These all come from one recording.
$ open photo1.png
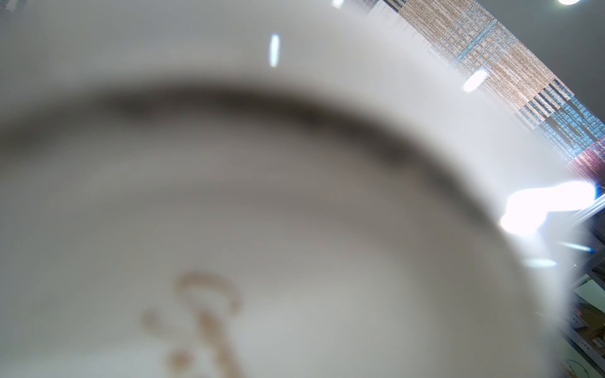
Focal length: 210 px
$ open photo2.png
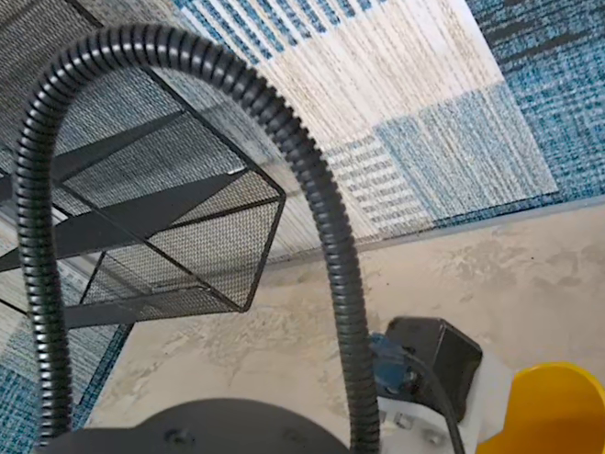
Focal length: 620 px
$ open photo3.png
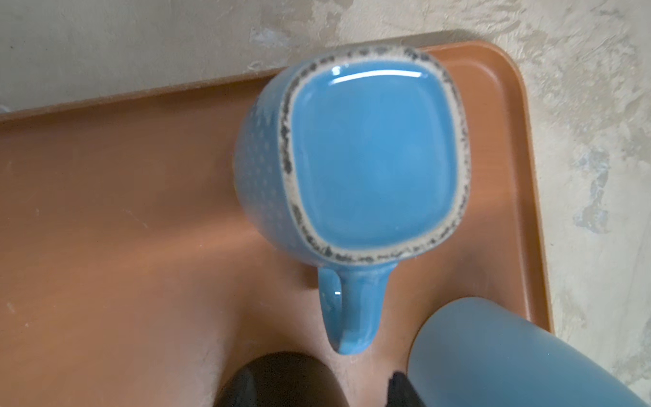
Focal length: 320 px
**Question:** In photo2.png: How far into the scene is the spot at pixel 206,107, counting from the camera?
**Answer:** 24.4 in

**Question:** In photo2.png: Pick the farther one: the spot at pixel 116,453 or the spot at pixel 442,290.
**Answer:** the spot at pixel 442,290

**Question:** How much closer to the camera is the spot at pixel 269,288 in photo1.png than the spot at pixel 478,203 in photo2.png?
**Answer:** 19.4 in

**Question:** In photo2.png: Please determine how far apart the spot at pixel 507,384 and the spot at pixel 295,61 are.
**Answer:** 14.3 in

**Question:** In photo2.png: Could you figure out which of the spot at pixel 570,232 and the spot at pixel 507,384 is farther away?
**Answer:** the spot at pixel 570,232

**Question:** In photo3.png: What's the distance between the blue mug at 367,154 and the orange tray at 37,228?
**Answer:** 6.7 in

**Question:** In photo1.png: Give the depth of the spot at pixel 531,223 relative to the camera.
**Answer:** 3.8 in

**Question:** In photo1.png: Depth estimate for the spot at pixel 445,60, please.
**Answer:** 24.7 in

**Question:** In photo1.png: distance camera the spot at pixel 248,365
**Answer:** 2.4 in

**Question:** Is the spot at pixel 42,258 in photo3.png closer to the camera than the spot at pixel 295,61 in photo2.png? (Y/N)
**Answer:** Y

